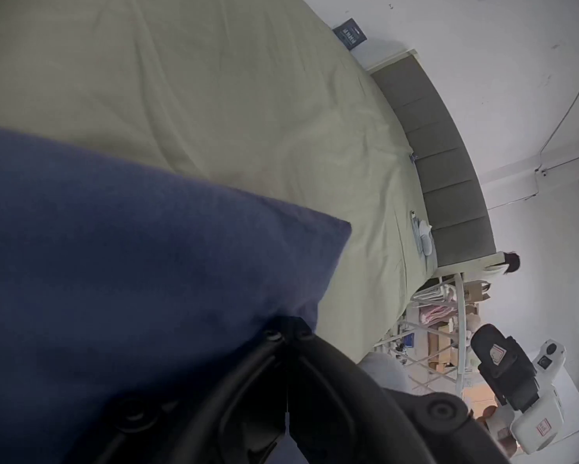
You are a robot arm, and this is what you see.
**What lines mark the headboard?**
Parallel panel seams

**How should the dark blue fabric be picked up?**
Pinch it gently near an edge or corner and lift slowly so it doesn't bunch up.

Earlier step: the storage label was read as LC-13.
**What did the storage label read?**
LC-13

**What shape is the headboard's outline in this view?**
It looks like a long, curved band.

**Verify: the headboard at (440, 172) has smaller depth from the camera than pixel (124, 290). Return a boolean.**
False

